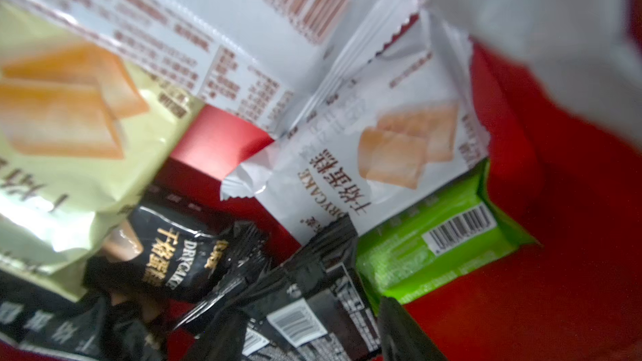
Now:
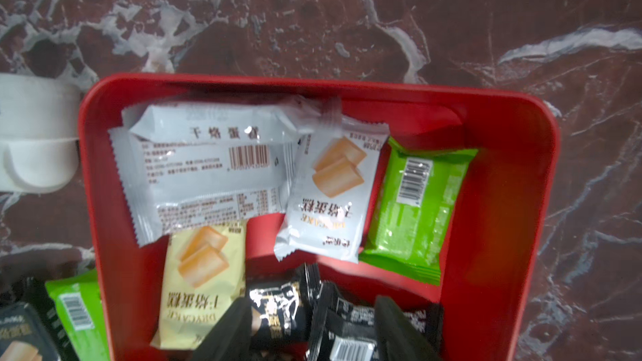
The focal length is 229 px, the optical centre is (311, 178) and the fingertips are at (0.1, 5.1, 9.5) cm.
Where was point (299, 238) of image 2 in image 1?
[273, 193]
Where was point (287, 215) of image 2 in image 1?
[281, 149]
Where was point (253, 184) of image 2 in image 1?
[265, 55]
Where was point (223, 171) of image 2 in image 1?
out of view
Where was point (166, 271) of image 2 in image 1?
out of view
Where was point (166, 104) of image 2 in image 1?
out of view
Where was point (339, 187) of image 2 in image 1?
[383, 172]
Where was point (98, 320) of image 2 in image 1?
out of view
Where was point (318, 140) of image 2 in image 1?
[424, 83]
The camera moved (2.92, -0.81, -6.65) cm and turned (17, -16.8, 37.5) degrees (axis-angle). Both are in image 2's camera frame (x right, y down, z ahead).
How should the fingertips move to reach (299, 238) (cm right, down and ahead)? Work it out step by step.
Same point in image 1: (273, 193)
Lens distortion: small
With the camera's turn undone = (273, 193) rotated by (-17, 16.8, -37.5) degrees = (377, 260)
Parallax in x = 377 - 299 = 78 px
Pixels from centre = 377 - 311 = 66 px
Depth = (focal length * move right - pixels from centre * move ahead) / parallax = (229 * 2.92 - 66 * (-6.65)) / 78 = (668.68 - (-438.9)) / 78 = 1107.58 / 78 = 14.2 cm
Right of the camera ~ -0.8 cm
Down from the camera ~ 3.5 cm
From the fingertips = (right, down, depth) - fingertips = (-0.8, 3.5, 14.2) - (0.1, 5.1, 9.5) = (-0.9, -1.6, 4.7) cm
Between the fingers? no
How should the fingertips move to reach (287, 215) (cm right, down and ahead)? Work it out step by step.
Same point in image 1: (281, 149)
Lens distortion: small
With the camera's turn undone = (281, 149) rotated by (-17, 16.8, -37.5) degrees = (355, 216)
Parallax in x = 355 - 287 = 68 px
Pixels from centre = 355 - 311 = 44 px
Depth = (focal length * move right - pixels from centre * move ahead) / parallax = (229 * 2.92 - 44 * (-6.65)) / 68 = (668.68 - (-292.6)) / 68 = 961.28 / 68 = 14.1 cm
Right of the camera ~ -1.5 cm
Down from the camera ~ 2.1 cm
From the fingertips = (right, down, depth) - fingertips = (-1.5, 2.1, 14.1) - (0.1, 5.1, 9.5) = (-1.6, -3.0, 4.6) cm
Between the fingers? no
